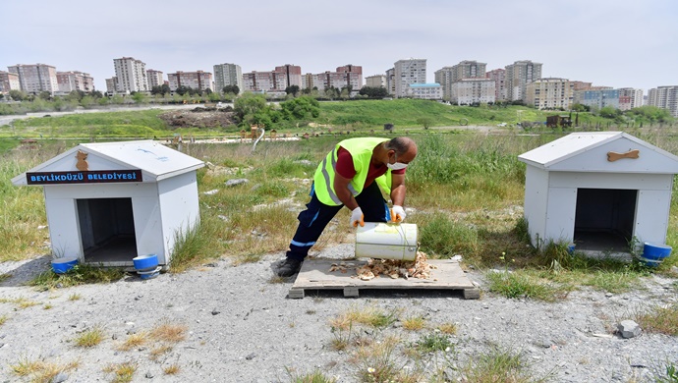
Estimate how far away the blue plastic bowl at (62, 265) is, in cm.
428.5
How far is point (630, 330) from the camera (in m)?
2.93
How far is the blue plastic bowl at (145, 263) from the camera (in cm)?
425.4
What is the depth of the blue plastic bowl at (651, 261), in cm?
418.4
